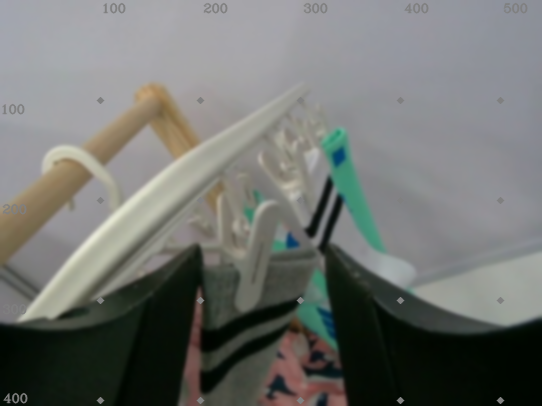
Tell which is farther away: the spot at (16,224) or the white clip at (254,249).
The spot at (16,224)
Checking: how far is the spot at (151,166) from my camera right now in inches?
Approx. 23.5 inches
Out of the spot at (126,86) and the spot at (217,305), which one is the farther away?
The spot at (126,86)
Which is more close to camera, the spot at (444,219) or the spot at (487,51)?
The spot at (487,51)
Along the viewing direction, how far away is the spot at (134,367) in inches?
Approx. 2.8 inches
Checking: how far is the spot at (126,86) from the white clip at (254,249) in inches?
Approx. 18.6 inches
